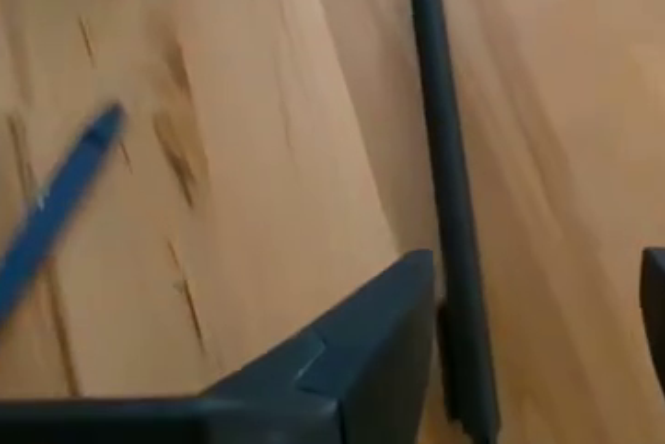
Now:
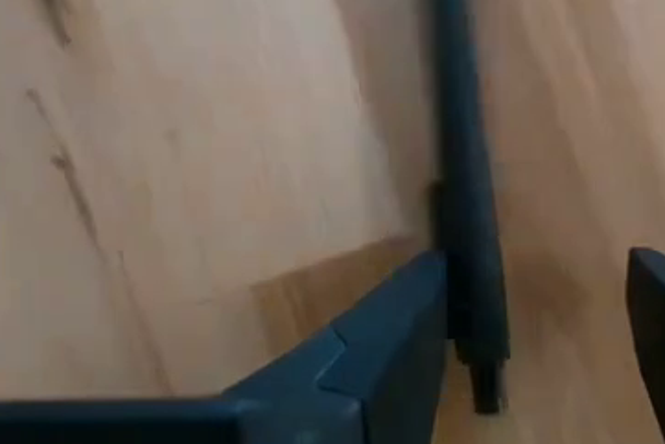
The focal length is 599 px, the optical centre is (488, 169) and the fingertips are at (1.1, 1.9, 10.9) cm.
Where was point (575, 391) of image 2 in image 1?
out of view
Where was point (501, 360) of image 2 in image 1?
[495, 430]
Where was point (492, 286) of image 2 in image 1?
[482, 365]
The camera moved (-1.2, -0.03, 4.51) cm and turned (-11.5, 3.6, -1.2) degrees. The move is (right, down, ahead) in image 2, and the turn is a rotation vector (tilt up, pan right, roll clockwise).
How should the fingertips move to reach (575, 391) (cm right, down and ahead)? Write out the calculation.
In image 1: out of view, so can't triangulate
Depth by eye ≈ 11.2 cm
Right of the camera = (x - centre x) × depth / focal length = (575 - 488) × 11.2 / 599 = 1.6 cm
Down from the camera = (y - centre y) × depth / focal length = (391 - 169) × 11.2 / 599 = 4.2 cm
From the fingertips = (right, down, depth) - fingertips = (1.6, 4.2, 11.2) - (1.1, 1.9, 10.9) = (0.5, 2.3, 0.3) cm
Between the fingers? no
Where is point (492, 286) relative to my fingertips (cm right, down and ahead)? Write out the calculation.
In image 1: (482, 365)
Lens distortion: small
Corrected for the turn = (482, 365) rotated by (11.5, -3.6, 1.2) degrees = (443, 238)
Disparity in x = 443 - 492 = -49 px
Pixels from centre = 443 - 488 = -45 px
Depth = (focal length × move right - pixels from centre × move ahead) / disparity = (599 × (-1.2) - (-45) × 4.51) / (-49) = (-718.8 - (-202.95)) / (-49) = -515.85 / (-49) = 10.5 cm
Right of the camera = (x - centre x) × depth / focal length = (492 - 488) × 10.5 / 599 = 0.1 cm
Down from the camera = (y - centre y) × depth / focal length = (286 - 169) × 10.5 / 599 = 2.1 cm
From the fingertips = (right, down, depth) - fingertips = (0.1, 2.1, 10.5) - (1.1, 1.9, 10.9) = (-1.0, 0.2, -0.4) cm
Between the fingers? yes
